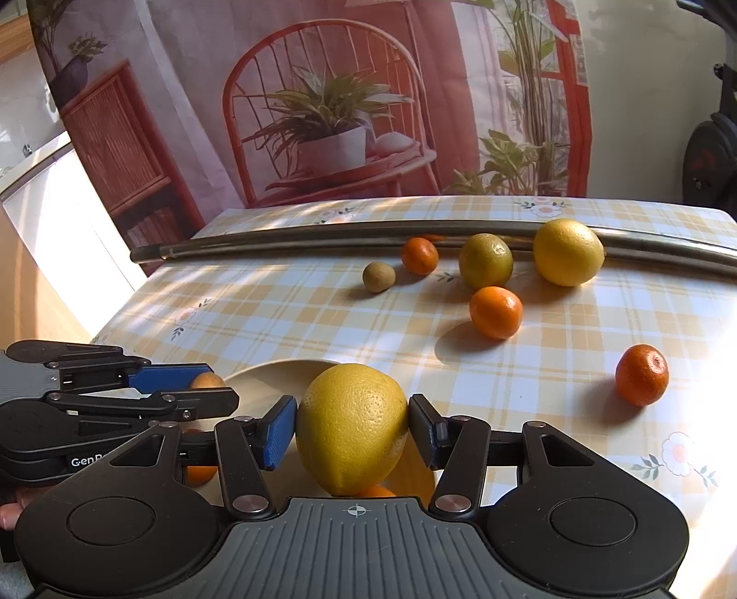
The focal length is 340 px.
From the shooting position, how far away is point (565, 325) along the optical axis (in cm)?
22.6

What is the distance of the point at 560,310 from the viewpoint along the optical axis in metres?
0.237

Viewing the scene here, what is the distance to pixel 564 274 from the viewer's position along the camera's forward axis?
9.22 inches

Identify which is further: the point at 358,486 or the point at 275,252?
the point at 275,252

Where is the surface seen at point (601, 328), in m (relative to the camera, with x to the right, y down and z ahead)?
(0.188, 0.005, 0.211)

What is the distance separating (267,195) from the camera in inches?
27.23

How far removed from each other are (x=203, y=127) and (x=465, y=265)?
59.7 centimetres

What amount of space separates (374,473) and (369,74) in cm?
69.9

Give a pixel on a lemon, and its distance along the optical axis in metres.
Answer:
(353, 426), 0.118 metres

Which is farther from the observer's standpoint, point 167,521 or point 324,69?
point 324,69

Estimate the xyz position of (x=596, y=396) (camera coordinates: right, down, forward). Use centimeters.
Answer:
(15.7, 4.8, 17.8)

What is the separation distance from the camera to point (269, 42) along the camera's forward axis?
473 millimetres

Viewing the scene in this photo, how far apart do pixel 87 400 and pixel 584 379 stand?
0.289 m

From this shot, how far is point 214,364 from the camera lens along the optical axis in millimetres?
304

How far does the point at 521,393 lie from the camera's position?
0.657ft

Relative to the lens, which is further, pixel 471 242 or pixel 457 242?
pixel 457 242

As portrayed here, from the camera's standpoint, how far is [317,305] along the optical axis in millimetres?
326

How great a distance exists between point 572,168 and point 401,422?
3.185ft
